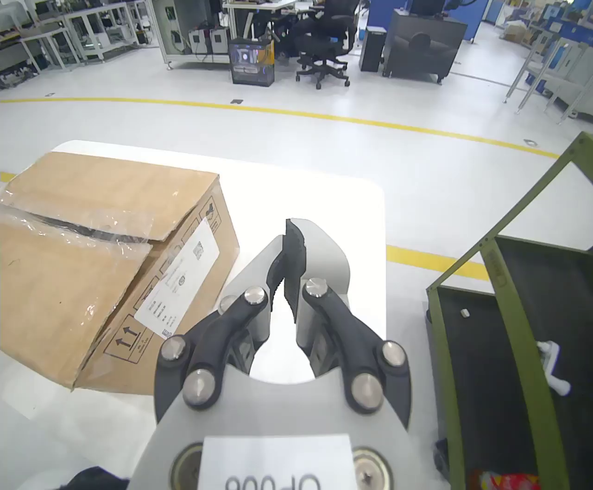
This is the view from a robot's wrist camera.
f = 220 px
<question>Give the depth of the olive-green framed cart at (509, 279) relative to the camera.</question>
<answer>Along the camera's viewing axis, the olive-green framed cart at (509, 279) is 0.52 meters out.</answer>
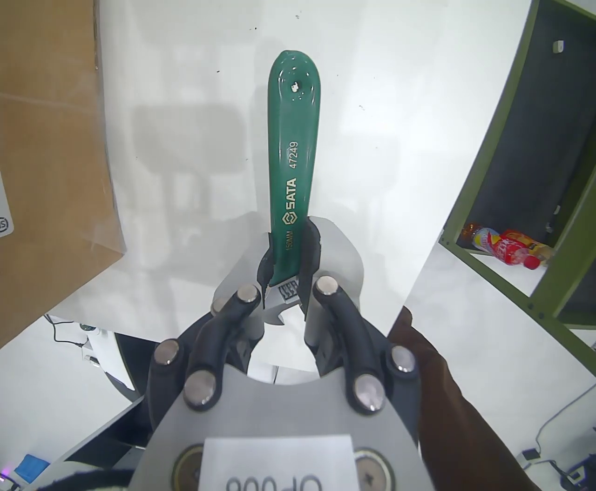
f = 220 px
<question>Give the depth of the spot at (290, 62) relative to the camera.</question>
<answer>Along the camera's viewing axis, the spot at (290, 62) is 0.08 meters out.</answer>
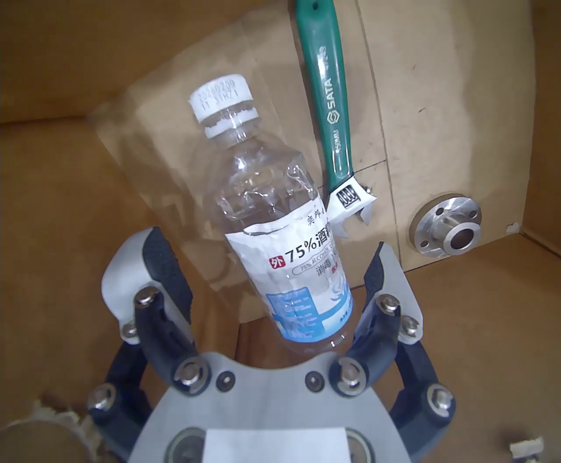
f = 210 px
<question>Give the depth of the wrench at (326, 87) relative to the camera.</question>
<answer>Along the camera's viewing axis, the wrench at (326, 87) is 0.12 meters out.</answer>
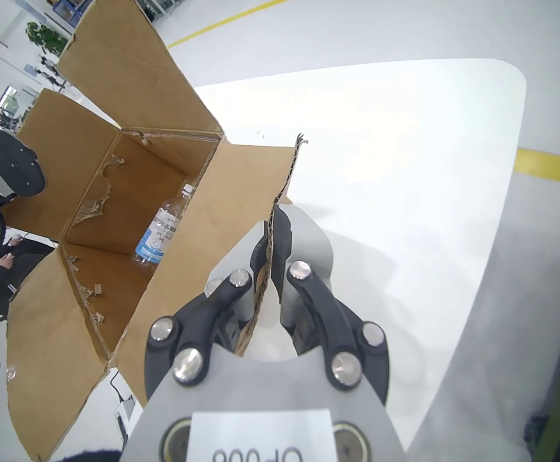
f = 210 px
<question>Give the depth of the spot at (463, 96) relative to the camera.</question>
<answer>Along the camera's viewing axis, the spot at (463, 96) is 0.24 meters out.</answer>
